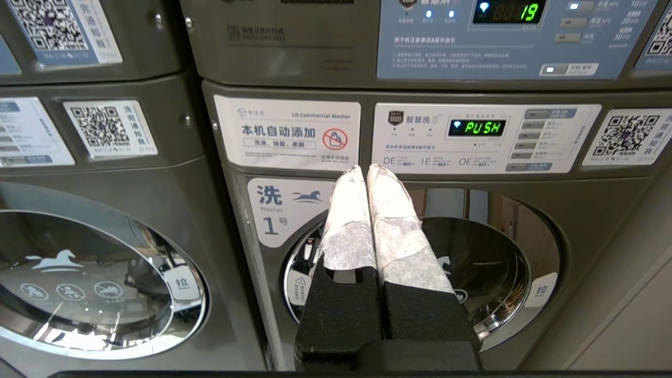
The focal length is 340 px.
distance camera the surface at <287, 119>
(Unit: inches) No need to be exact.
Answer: Looks like 17 inches.
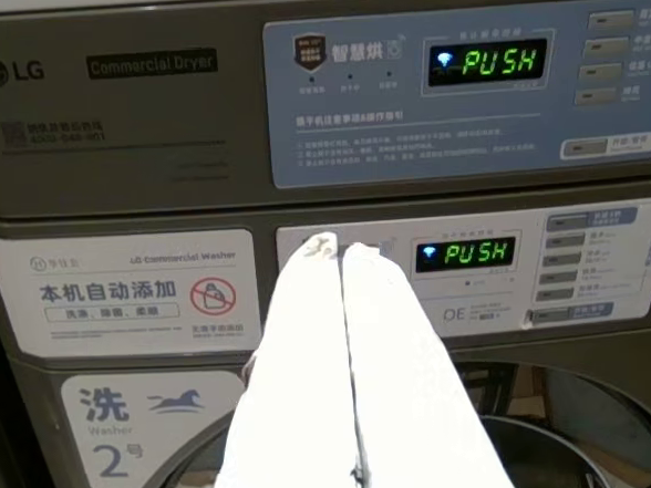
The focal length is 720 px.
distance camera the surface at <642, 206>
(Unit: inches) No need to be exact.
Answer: Looks like 21 inches.
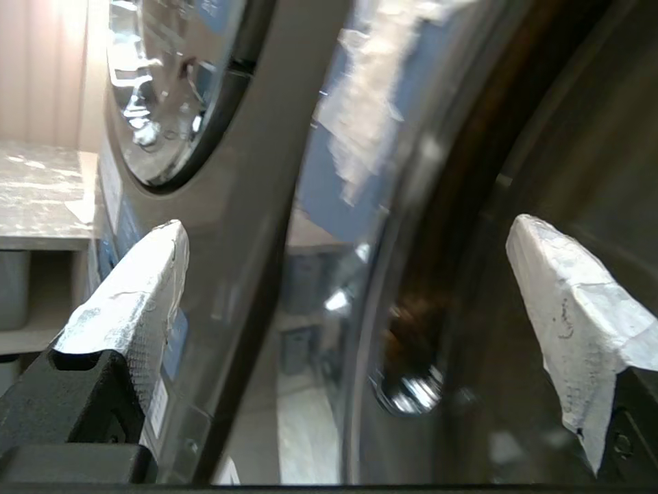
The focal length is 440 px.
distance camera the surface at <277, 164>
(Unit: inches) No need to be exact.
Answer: Looks like 13 inches.
